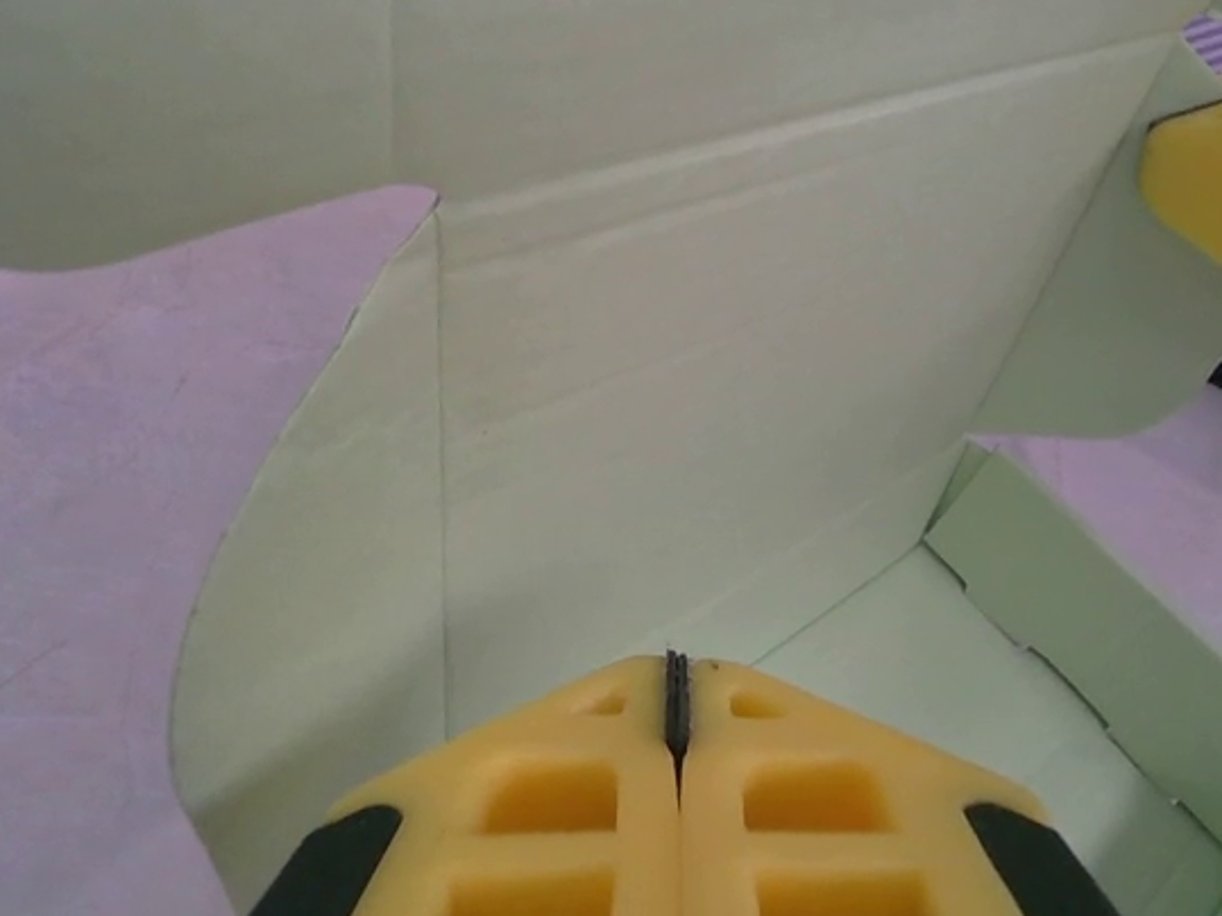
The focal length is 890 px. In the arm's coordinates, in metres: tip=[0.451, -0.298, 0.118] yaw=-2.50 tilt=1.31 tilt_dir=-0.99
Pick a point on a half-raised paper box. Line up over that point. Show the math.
Half-raised paper box: at (710, 354)
Spot straight below the gripper: below the image
Offset right in the image ≈ 0.000 m
Offset up in the image ≈ 0.041 m
Image right, in the arm's axes = (cos(yaw), sin(yaw)) = (cos(-2.50), sin(-2.50)) = (-0.801, -0.598)
Image up, in the arm's axes = (-sin(yaw), cos(yaw)) = (0.598, -0.801)
Move = offset right × image right + offset up × image up = 0.000 × (-0.801, -0.598) + 0.041 × (0.598, -0.801) = (0.025, -0.033) m
New position = tip + move = (0.451, -0.298) + (0.025, -0.033) = (0.476, -0.331) m
Distance to move = √(0.025² + (-0.033)²) = 0.041 m
Lined up before moving (within 0.02 m)? 0.041 ≥ 0.02, so no
